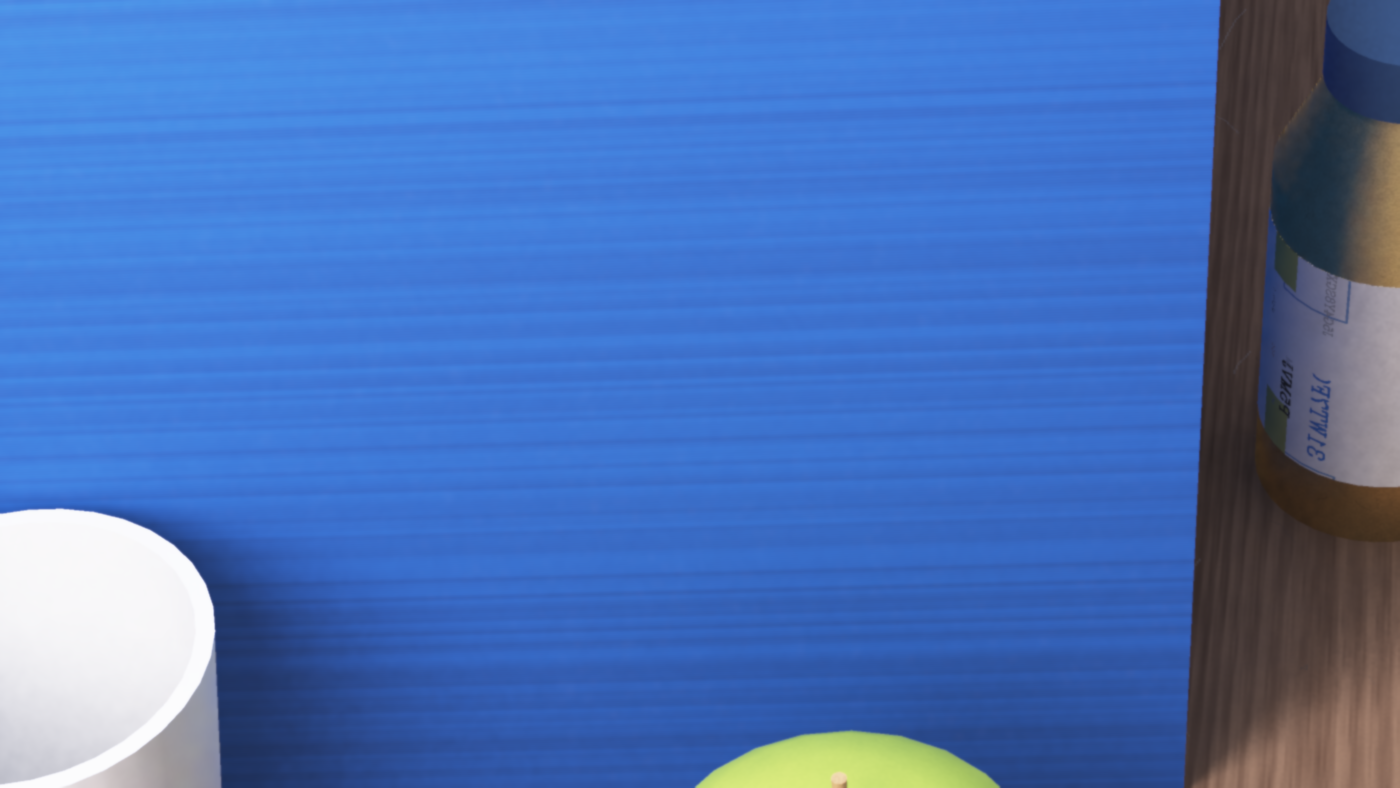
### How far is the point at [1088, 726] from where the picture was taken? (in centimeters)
approx. 64.4 cm

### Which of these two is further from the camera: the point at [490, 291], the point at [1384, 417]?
the point at [1384, 417]

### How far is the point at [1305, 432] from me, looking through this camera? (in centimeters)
approx. 69.0 cm

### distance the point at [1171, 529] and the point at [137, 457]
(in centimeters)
approx. 17.6 cm

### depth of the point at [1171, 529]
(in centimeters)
approx. 61.1 cm

